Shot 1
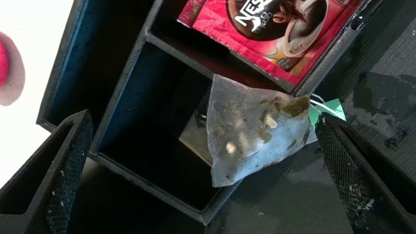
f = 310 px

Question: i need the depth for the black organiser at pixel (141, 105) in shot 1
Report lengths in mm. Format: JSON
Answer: {"estimate_mm": 191}

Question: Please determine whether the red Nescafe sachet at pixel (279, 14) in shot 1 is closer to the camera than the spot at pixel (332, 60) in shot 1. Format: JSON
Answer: {"estimate": false}

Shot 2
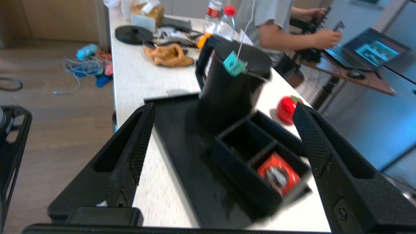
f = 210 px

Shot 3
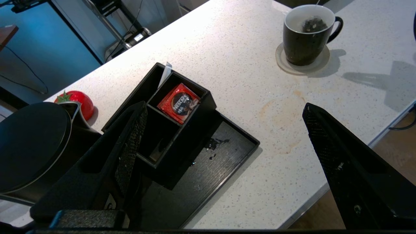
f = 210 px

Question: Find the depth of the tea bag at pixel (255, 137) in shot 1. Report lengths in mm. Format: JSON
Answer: {"estimate_mm": 127}

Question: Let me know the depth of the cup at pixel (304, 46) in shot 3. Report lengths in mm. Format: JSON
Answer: {"estimate_mm": 403}

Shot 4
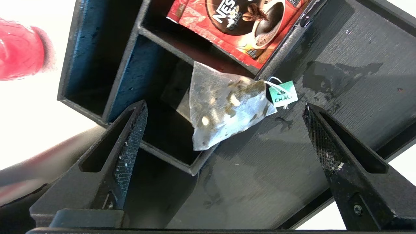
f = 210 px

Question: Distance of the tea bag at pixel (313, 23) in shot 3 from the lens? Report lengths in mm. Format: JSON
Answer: {"estimate_mm": 402}

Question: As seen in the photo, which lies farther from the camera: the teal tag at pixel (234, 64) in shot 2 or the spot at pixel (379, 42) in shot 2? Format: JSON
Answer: {"estimate": "spot at pixel (379, 42) in shot 2"}

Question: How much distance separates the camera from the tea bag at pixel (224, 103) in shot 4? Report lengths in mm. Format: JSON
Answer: {"estimate_mm": 108}

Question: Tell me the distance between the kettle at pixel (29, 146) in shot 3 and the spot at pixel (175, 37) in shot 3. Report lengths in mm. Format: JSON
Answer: {"estimate_mm": 456}

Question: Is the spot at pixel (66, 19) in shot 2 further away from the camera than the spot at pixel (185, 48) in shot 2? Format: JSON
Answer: {"estimate": true}

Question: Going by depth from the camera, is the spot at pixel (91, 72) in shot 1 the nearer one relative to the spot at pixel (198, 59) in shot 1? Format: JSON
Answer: {"estimate": false}

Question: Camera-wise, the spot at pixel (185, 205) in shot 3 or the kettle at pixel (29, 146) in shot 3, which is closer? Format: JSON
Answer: {"estimate": "kettle at pixel (29, 146) in shot 3"}

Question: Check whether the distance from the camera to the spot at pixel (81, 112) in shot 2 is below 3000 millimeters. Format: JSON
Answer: {"estimate": true}

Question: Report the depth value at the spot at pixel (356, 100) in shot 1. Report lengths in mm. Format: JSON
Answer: {"estimate_mm": 200}

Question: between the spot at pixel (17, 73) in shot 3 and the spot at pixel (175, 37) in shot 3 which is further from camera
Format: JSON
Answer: {"estimate": "spot at pixel (17, 73) in shot 3"}

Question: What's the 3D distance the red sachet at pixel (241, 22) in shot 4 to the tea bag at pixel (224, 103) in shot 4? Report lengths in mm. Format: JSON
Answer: {"estimate_mm": 68}

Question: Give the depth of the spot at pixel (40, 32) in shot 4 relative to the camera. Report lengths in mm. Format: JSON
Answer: {"estimate_mm": 261}

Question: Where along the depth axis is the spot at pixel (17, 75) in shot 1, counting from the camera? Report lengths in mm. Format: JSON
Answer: {"estimate_mm": 299}

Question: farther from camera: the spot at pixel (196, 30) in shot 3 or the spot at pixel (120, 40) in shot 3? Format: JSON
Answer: {"estimate": "spot at pixel (120, 40) in shot 3"}

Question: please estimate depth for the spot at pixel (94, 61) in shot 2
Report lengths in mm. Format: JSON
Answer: {"estimate_mm": 2068}

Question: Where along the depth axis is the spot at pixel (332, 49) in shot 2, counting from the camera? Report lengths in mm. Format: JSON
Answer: {"estimate_mm": 1311}

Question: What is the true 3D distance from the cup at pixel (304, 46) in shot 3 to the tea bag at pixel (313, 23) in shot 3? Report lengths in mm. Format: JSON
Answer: {"estimate_mm": 46}

